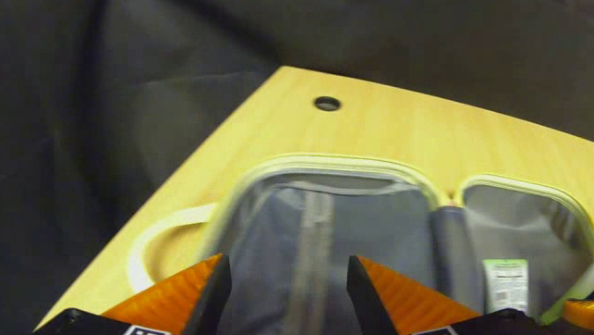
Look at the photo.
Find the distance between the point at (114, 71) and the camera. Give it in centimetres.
58.9 centimetres.
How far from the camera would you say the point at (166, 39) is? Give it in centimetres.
59.0 centimetres.
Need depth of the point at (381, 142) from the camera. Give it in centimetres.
47.6 centimetres.
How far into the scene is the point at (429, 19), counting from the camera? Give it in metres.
0.450 metres.
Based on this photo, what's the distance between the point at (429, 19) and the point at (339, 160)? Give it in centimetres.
37.8 centimetres.
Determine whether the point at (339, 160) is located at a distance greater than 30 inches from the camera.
Nope.
